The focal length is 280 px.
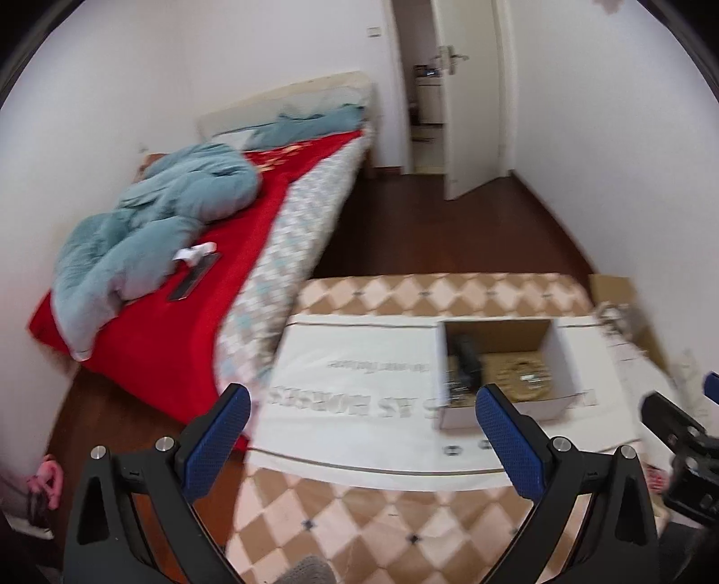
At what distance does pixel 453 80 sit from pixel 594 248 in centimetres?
120.7

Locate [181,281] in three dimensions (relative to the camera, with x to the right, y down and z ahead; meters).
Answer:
(-0.414, -0.052, 0.534)

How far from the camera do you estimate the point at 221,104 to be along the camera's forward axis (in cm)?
173.2

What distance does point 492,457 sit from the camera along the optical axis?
272 millimetres

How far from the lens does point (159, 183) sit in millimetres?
742

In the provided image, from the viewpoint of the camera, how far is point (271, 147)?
5.387ft

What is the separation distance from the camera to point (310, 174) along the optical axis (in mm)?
978

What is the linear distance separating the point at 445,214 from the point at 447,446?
5.066 ft

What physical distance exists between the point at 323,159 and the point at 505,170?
1717 millimetres

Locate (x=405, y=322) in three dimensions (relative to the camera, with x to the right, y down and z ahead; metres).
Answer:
(0.071, 0.029, 0.446)

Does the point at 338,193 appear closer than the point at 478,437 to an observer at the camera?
No

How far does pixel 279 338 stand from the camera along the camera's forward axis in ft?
1.701

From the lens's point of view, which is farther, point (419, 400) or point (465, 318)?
point (465, 318)

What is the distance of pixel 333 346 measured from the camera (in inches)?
17.00

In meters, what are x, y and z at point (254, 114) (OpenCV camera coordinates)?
(-0.890, -1.581, 1.762)

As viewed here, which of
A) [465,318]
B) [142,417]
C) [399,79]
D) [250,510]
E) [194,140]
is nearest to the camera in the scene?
[250,510]

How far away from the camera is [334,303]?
0.498m

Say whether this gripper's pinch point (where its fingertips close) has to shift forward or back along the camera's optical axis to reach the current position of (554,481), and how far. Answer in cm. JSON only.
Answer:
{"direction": "back", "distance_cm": 8.3}

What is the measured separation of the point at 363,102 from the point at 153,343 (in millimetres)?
2034

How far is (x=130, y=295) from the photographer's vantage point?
0.501 metres

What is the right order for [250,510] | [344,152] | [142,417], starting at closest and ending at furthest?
[250,510] < [142,417] < [344,152]

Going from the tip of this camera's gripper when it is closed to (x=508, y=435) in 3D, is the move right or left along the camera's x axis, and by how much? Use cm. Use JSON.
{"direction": "right", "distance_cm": 5.0}

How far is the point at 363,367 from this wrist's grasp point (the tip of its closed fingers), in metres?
0.272

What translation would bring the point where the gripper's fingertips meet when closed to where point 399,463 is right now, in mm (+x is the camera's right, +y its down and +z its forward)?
(46, 156, 159)

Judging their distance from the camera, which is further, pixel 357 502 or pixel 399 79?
pixel 399 79

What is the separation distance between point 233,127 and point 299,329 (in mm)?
2316

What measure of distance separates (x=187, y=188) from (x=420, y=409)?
85.5 centimetres
